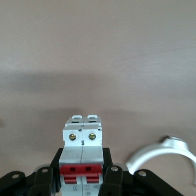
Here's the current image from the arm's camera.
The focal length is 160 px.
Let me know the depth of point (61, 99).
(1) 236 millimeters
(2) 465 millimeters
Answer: (1)
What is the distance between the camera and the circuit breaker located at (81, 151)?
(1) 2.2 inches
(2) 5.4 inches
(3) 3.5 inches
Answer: (2)
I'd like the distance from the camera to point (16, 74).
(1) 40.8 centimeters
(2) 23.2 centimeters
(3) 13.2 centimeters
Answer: (2)
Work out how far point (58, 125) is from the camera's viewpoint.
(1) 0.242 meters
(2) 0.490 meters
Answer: (1)
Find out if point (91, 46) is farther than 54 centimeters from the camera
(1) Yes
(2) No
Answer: (2)
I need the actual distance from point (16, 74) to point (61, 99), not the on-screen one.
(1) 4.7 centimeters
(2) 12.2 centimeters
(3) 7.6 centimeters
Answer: (3)
